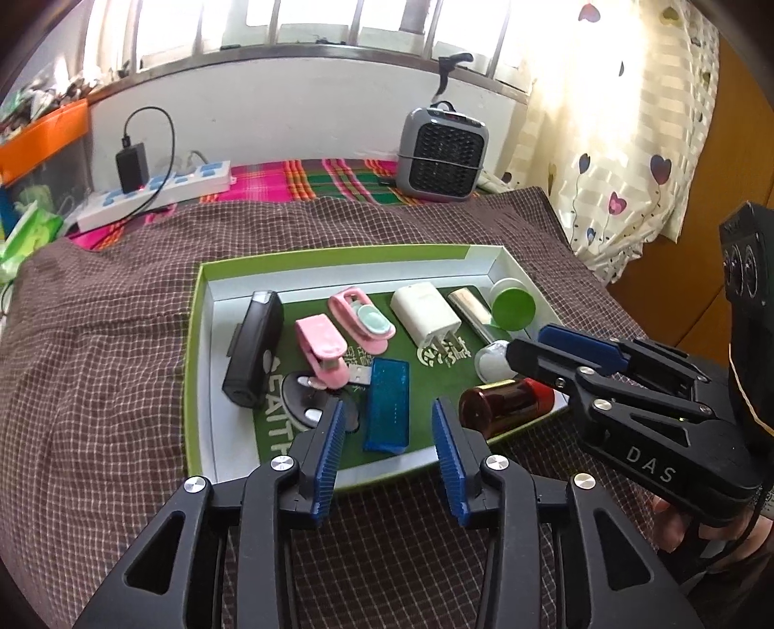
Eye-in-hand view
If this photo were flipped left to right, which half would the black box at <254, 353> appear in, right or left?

Right.

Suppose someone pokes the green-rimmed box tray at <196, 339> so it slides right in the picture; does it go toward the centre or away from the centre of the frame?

Toward the centre.

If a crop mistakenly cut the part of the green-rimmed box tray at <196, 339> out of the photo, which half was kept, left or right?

Right.

